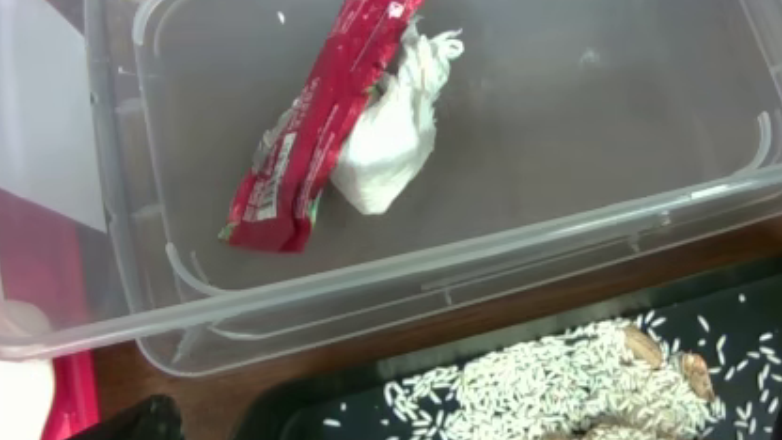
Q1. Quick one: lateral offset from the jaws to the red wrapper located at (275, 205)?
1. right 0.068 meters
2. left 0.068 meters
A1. 2. left 0.068 meters

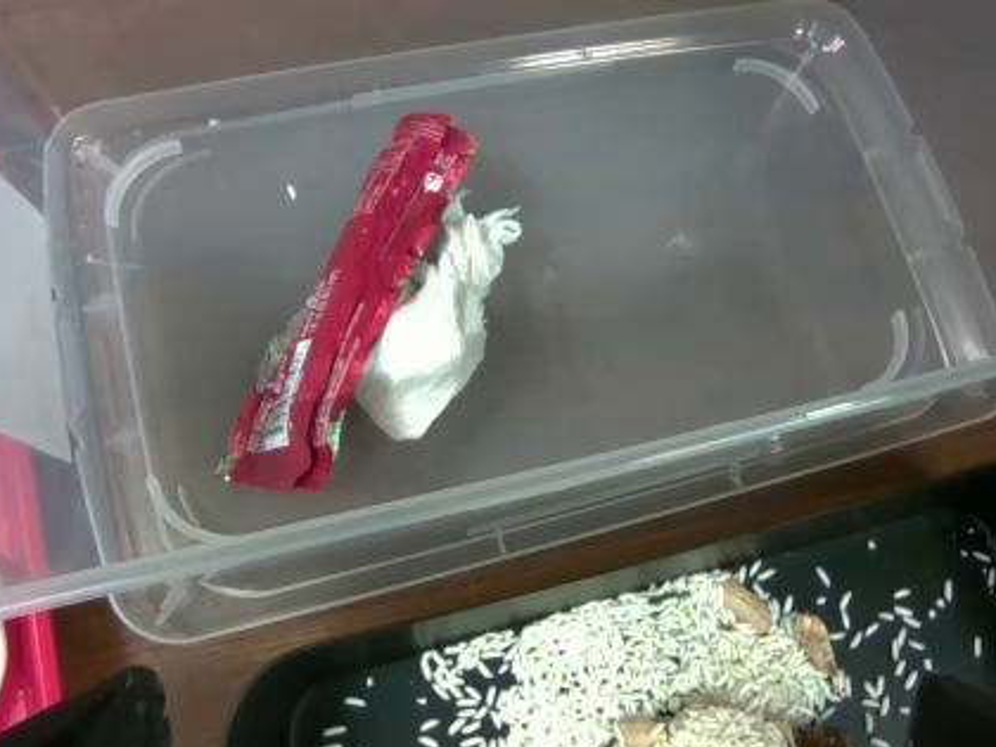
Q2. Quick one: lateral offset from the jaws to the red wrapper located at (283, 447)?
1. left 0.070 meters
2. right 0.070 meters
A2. 1. left 0.070 meters

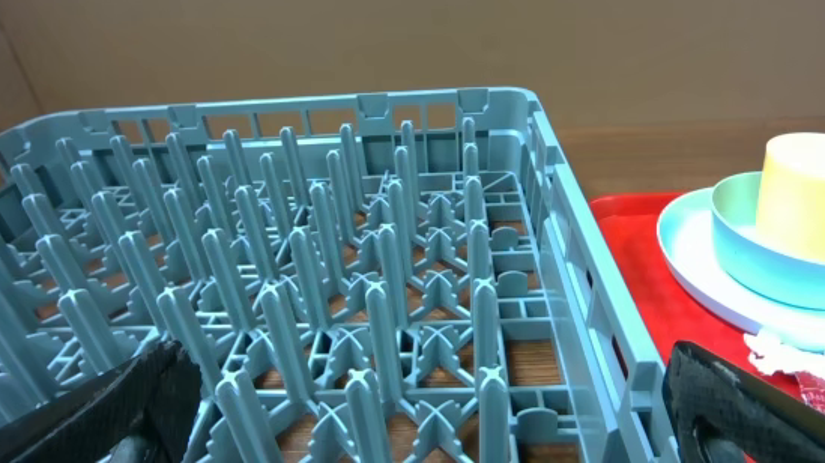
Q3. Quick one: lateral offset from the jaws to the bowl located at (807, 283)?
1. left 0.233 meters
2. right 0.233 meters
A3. 2. right 0.233 meters

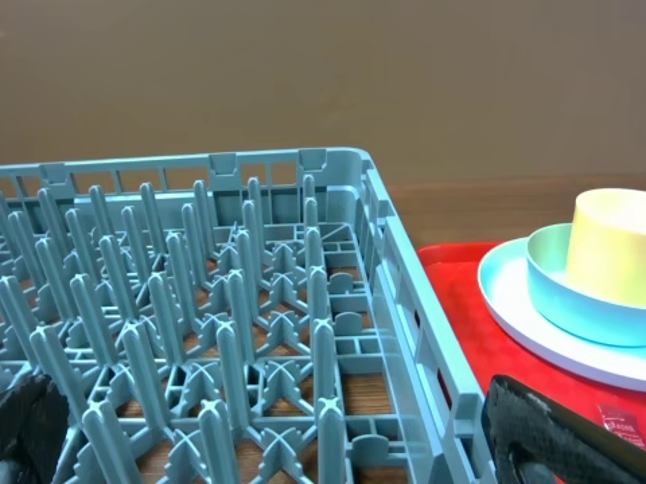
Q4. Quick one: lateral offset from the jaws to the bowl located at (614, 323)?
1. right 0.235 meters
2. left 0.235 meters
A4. 1. right 0.235 meters

